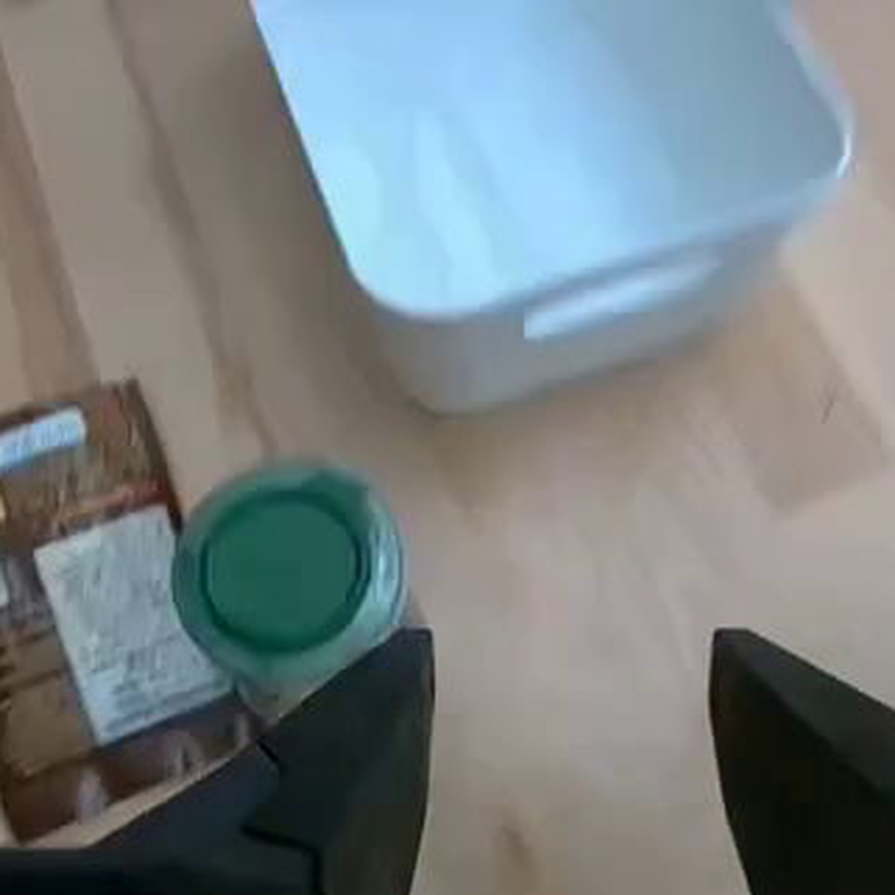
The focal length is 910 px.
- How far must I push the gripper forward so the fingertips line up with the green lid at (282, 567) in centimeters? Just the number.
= 6
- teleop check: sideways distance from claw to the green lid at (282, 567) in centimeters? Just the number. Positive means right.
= -5
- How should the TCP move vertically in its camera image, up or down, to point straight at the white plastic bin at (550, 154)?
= up
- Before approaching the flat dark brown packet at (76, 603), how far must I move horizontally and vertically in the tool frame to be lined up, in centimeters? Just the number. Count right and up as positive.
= -13, -6
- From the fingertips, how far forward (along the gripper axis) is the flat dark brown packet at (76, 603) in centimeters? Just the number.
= 14
